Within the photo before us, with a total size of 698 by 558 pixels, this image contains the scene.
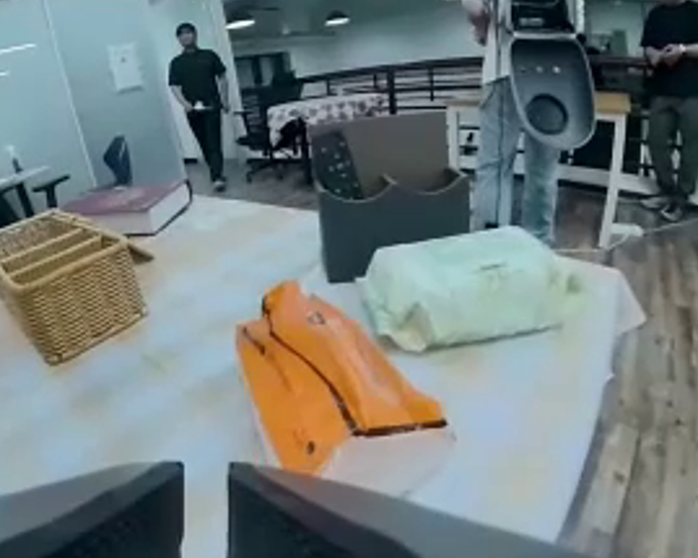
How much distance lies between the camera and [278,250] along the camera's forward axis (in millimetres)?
527

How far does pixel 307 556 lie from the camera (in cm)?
7.4

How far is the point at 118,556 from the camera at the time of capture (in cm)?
6.3

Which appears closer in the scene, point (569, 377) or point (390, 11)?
point (569, 377)

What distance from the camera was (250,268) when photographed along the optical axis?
1.580 ft

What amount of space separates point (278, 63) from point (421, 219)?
5.427 m

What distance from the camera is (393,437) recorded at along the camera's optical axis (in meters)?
0.182

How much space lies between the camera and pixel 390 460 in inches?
7.40

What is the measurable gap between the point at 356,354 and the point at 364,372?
1.2 centimetres

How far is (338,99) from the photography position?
121.82 inches

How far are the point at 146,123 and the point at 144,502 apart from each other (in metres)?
4.499

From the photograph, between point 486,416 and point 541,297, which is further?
point 541,297

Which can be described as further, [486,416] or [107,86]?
[107,86]

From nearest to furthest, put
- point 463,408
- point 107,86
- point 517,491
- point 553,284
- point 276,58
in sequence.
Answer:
point 517,491 < point 463,408 < point 553,284 < point 107,86 < point 276,58

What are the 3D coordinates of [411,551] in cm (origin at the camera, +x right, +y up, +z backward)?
(1.5, -5.1, -7.0)

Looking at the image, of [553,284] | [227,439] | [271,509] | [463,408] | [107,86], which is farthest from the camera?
[107,86]

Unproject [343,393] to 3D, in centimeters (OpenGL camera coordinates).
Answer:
(-0.1, -5.6, -19.4)

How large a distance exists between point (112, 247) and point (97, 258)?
0.021 meters

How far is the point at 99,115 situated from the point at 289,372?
4170 millimetres

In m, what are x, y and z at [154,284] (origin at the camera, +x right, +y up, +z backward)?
(-0.242, -0.007, -0.451)

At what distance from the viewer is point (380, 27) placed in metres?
4.525

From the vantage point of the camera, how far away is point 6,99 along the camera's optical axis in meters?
2.408

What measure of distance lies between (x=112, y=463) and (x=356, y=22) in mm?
5574
